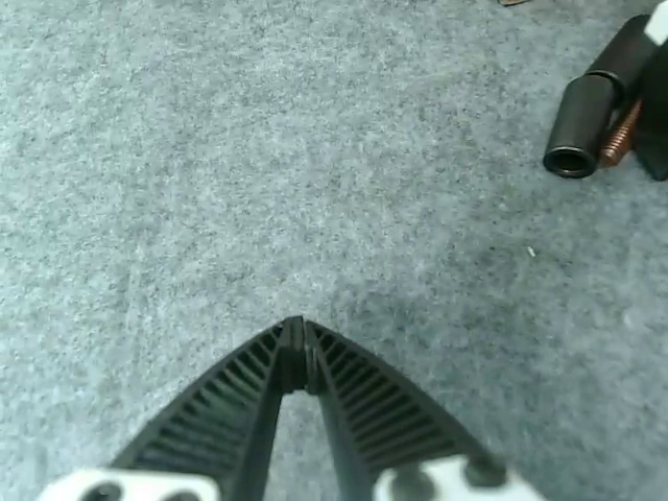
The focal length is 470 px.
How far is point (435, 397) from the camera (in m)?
0.156
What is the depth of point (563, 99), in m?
0.179
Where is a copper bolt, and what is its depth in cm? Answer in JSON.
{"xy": [618, 145], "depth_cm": 17.2}
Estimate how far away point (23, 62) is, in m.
0.223
